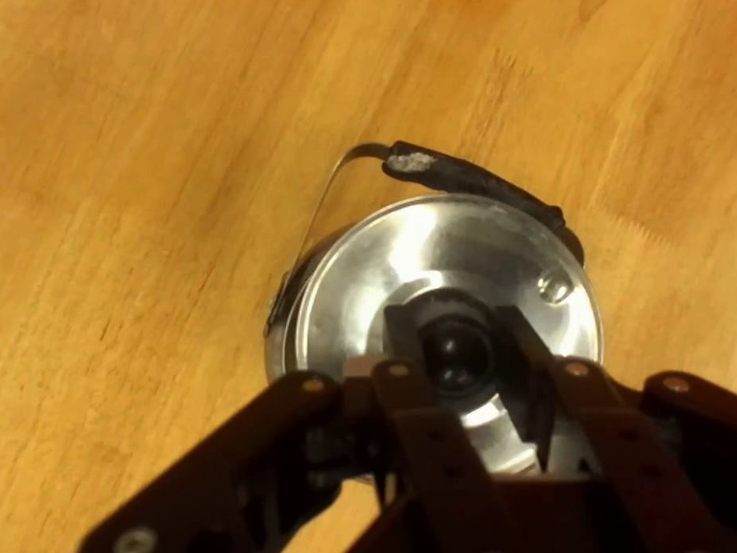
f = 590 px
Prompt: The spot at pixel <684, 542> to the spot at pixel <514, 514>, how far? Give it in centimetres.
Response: 2.2 centimetres.

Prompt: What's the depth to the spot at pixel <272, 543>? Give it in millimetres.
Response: 103 millimetres.

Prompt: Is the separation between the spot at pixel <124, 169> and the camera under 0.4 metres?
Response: Yep.

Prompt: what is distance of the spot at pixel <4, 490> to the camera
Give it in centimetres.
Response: 27.7 centimetres.

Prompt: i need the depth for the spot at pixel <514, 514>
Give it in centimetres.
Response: 8.7 centimetres.

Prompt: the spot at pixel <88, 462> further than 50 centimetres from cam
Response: Nope.

